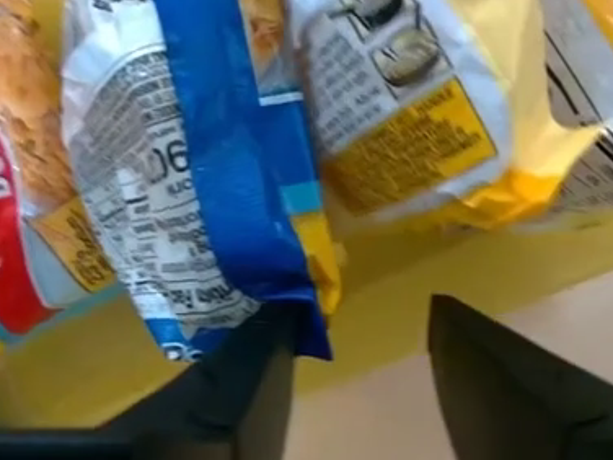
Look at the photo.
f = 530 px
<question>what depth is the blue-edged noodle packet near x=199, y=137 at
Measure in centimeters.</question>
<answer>Roughly 9.2 cm from the viewpoint.</answer>
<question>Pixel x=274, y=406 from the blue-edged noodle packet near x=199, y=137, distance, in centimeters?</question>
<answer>Close to 4.6 cm.</answer>
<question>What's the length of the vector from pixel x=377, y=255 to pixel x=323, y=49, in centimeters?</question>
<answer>That's roughly 11.6 cm.</answer>
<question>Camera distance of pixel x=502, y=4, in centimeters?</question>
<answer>Around 8.1 cm.</answer>
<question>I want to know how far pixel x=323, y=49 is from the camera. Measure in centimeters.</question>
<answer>Its depth is about 8.9 cm.</answer>
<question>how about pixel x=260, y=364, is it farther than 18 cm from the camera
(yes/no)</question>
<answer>no</answer>
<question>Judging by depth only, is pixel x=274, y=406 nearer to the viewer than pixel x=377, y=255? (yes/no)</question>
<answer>yes</answer>
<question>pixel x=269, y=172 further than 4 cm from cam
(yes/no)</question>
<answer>yes</answer>
